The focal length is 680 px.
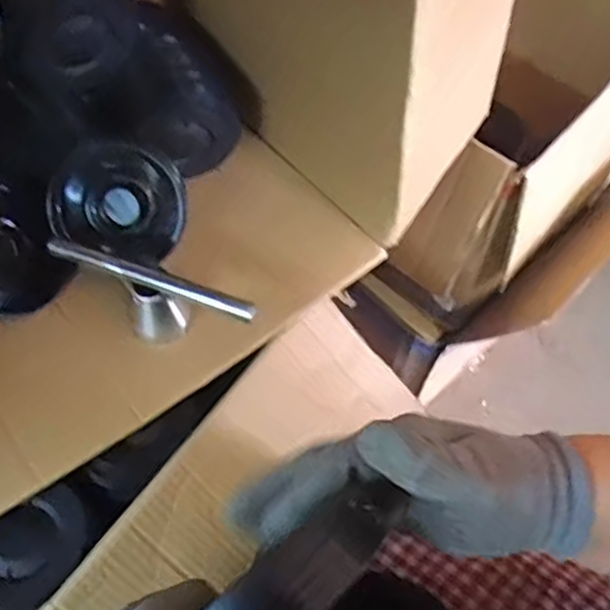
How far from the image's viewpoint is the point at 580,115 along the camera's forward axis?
1.247 m

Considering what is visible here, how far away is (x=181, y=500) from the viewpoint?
1.877 ft

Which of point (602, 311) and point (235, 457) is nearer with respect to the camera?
point (235, 457)

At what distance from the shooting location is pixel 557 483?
32.0 centimetres

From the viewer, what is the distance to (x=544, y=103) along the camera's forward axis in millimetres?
1263

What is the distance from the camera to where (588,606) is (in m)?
0.397

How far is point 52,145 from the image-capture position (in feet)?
2.043

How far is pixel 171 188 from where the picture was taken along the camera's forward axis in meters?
0.639

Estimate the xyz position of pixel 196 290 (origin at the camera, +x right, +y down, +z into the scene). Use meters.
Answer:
(-0.092, -0.012, 0.582)

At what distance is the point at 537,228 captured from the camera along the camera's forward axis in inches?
57.32

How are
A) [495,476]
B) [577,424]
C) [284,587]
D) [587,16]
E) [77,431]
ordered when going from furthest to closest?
[577,424] > [587,16] > [77,431] > [495,476] > [284,587]

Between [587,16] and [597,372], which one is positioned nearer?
[587,16]

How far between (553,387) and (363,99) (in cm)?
102.1

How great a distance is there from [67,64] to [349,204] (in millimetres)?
293

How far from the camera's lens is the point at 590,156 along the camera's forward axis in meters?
1.299

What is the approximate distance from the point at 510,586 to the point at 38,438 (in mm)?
388

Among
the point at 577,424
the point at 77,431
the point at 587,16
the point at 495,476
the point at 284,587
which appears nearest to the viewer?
the point at 284,587

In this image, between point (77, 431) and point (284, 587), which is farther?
point (77, 431)

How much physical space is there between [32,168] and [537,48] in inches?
36.07

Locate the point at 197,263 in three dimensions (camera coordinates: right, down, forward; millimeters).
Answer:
(-104, -40, 660)

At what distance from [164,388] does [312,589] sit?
35.9 centimetres

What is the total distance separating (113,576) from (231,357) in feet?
0.669

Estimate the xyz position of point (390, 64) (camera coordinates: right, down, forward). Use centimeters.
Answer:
(7.4, -20.8, 59.0)
